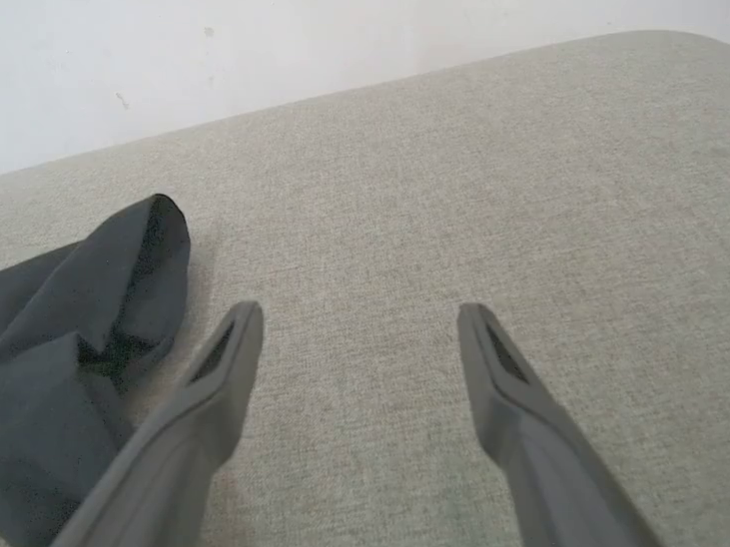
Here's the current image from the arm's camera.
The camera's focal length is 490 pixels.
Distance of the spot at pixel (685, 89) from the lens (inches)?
Its depth is about 11.8 in.
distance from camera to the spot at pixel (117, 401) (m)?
I'd say 0.159 m.
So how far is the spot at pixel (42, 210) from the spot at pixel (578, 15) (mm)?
It comes to 534 mm.
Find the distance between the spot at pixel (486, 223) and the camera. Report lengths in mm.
Maybe 226 mm.
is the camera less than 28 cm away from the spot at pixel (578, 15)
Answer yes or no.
no
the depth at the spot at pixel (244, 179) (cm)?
Roughly 29.7 cm from the viewpoint.
